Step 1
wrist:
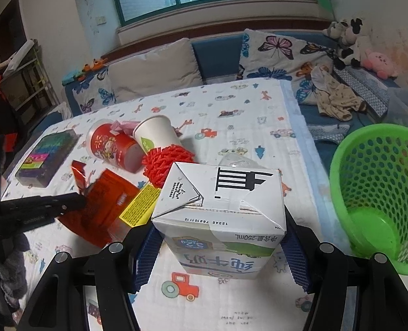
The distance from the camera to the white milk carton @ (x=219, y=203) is 96mm.
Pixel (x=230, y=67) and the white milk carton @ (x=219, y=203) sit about 1254mm from each other.
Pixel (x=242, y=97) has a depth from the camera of 486mm.
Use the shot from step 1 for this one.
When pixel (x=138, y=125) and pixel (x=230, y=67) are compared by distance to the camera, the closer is pixel (x=138, y=125).
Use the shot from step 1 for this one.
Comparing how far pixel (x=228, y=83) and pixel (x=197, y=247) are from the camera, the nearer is pixel (x=197, y=247).
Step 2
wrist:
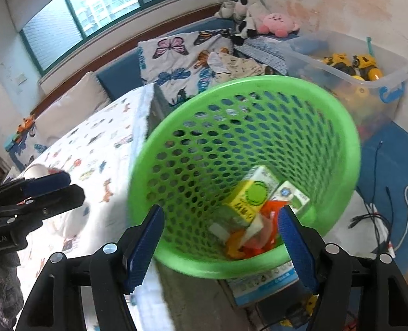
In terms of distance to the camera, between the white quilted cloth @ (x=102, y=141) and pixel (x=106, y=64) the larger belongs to pixel (x=106, y=64).
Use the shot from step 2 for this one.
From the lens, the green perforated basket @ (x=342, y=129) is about 155mm away.
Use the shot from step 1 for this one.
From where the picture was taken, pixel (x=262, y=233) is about 83mm away.
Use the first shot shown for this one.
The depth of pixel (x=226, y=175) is 107mm.
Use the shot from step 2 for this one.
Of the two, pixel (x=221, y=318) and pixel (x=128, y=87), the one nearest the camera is pixel (x=221, y=318).
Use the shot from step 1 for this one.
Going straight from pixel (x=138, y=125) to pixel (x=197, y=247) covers 252mm.
